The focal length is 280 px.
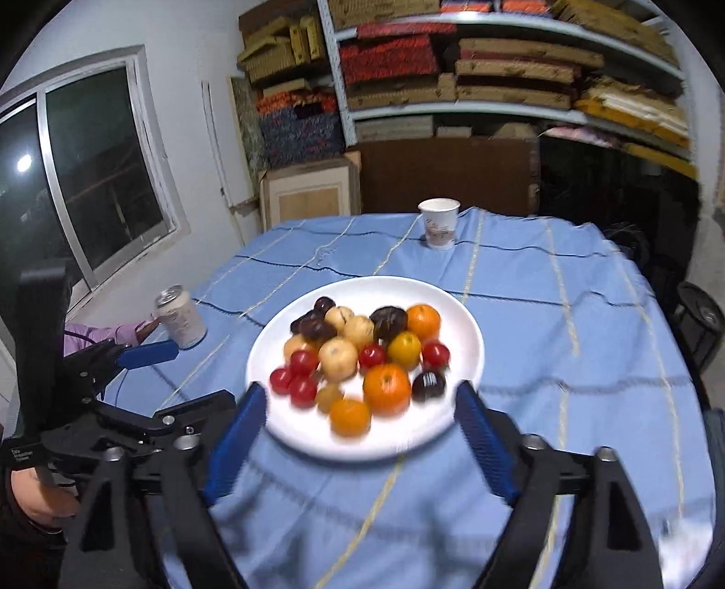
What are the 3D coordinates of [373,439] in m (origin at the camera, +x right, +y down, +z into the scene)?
(0.010, 0.128, 0.229)

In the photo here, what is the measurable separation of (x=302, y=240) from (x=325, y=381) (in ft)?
1.451

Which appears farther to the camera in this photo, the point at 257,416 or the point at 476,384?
the point at 476,384

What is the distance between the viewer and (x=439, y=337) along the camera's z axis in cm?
31.7

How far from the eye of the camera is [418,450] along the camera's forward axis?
0.222 meters

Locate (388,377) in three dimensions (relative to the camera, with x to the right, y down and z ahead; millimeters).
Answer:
(23, 72, 240)

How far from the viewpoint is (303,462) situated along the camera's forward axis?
22.7cm

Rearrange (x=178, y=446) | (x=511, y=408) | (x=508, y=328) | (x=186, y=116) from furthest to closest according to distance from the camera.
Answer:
(x=186, y=116) > (x=508, y=328) > (x=511, y=408) > (x=178, y=446)

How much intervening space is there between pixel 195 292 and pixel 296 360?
403 mm

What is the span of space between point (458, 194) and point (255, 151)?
123.3 cm

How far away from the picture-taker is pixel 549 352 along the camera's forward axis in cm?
27.0

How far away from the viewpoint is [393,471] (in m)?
0.209

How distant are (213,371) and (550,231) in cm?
68.1

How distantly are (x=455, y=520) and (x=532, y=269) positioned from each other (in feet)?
1.328

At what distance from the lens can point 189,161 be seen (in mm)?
1173

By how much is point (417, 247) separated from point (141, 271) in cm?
128.4

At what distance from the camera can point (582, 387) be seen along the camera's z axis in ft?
0.738

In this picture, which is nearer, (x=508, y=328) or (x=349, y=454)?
(x=349, y=454)

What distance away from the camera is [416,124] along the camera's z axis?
3.892 feet

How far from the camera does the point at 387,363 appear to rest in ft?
0.922

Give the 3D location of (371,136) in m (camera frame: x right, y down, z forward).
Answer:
(0.044, -0.817, 1.300)

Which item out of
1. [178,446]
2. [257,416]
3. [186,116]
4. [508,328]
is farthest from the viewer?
[186,116]

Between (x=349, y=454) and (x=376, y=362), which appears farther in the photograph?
(x=376, y=362)
